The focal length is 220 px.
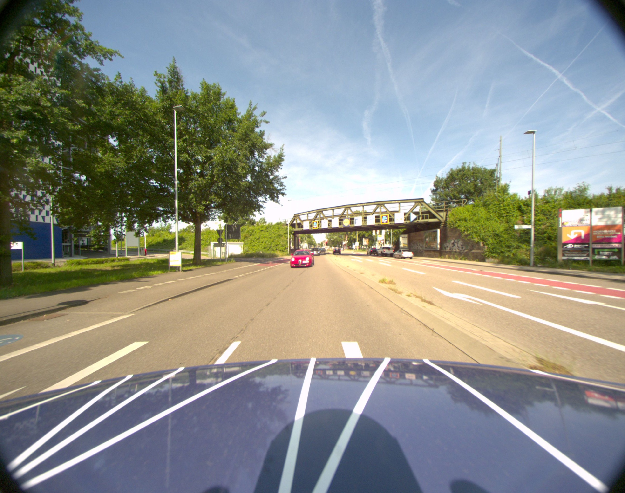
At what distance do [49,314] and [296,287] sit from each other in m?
7.04

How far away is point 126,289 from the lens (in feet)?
28.8

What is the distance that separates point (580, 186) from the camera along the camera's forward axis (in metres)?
21.0

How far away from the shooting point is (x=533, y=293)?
7896 millimetres

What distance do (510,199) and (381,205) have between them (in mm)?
15192

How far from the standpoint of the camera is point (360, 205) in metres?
36.8

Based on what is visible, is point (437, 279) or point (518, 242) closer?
point (437, 279)

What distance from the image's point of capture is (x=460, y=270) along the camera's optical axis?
49.5 feet

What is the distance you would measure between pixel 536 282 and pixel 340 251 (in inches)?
1664

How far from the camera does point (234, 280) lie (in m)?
11.8

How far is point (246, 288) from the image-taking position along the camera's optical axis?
9.25 m

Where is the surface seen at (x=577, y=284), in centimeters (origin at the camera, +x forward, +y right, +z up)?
(992, 1191, -159)

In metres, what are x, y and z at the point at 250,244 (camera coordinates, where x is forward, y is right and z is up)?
(42.39, -12.19, 0.92)

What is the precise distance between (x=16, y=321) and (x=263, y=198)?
59.7 feet

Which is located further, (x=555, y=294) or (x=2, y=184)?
(x=2, y=184)

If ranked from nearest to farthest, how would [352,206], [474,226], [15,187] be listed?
[15,187] → [474,226] → [352,206]

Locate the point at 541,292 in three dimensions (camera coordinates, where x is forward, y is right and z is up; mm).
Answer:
(7833, 8119, -1570)

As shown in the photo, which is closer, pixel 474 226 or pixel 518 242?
pixel 518 242

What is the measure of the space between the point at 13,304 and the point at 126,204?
8975 millimetres

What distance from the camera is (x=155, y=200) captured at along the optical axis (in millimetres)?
15529

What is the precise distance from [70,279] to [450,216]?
113 feet

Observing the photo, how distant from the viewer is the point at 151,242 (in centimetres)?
7828

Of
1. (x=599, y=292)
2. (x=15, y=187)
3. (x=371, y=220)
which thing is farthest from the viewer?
(x=371, y=220)
